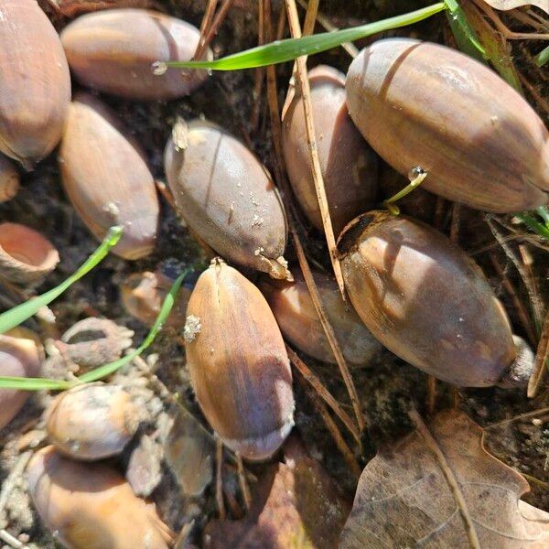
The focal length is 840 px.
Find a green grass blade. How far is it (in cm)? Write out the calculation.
Position in the image: (146, 340)
Endpoints: (88, 382), (192, 269)
Span in the image = sqrt((192 - 88)^2 + (382 - 269)^2) = 154 px
Physical span ≈ 2.1 cm
Depth = focal length * physical span / span in the image = 840 * 2.1 / 154 = 11.5 cm
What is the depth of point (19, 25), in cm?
10.9
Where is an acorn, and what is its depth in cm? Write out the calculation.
Position in the image: (238, 363)
Endpoints: (214, 261), (263, 458)
Span in the image = sqrt((263 - 214)^2 + (458 - 261)^2) = 203 px
Physical span ≈ 2.7 cm
Depth = focal length * physical span / span in the image = 840 * 2.7 / 203 = 11.2 cm
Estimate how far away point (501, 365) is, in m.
0.11
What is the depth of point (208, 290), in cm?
11.2
